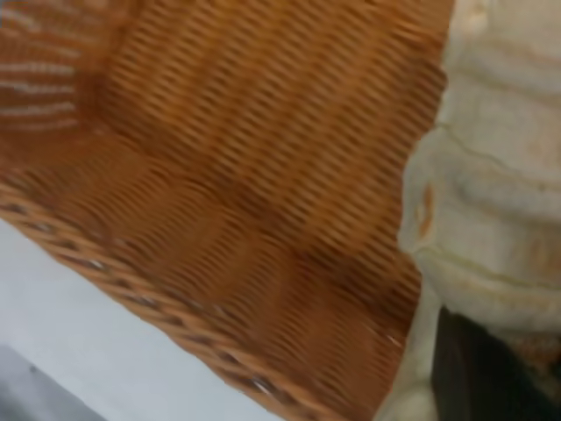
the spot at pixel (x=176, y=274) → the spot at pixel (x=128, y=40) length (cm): 13.5
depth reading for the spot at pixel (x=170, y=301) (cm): 21.3
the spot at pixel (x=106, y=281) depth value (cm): 21.2
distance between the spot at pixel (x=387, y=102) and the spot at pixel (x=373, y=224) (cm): 6.2
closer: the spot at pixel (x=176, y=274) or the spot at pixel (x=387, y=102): spot at pixel (x=176, y=274)
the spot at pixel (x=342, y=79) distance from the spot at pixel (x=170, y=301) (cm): 14.0
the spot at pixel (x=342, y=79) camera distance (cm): 27.0
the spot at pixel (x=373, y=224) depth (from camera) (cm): 27.5
